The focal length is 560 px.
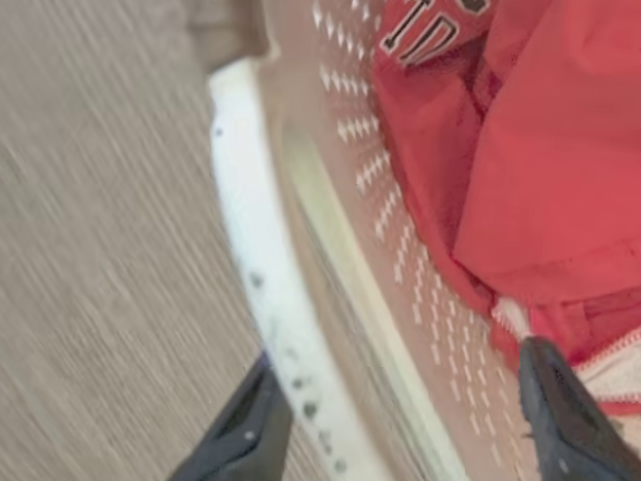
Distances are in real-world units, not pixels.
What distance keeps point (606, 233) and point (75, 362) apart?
9.51 inches

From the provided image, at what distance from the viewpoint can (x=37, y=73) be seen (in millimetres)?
255

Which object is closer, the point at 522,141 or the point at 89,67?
the point at 522,141

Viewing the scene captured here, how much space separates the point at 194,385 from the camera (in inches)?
10.94

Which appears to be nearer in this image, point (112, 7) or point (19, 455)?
point (112, 7)

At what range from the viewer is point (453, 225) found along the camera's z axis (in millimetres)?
190

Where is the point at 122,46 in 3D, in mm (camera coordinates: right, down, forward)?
(-79, -79, 251)

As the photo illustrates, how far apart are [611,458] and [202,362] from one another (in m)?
0.228

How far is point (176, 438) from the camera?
0.933 ft

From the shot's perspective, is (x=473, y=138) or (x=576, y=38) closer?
(x=576, y=38)

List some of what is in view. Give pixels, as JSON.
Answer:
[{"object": "white handle", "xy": [290, 350]}]

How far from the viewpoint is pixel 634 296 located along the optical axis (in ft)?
0.583

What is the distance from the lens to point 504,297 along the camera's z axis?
7.39 inches

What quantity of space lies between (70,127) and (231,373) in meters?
0.127

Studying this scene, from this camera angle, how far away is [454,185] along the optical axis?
0.630 ft

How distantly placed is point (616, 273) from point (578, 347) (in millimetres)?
36

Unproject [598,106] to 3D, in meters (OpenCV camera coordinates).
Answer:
(0.077, -0.038, 0.148)

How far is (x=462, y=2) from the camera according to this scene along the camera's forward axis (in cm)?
17.9
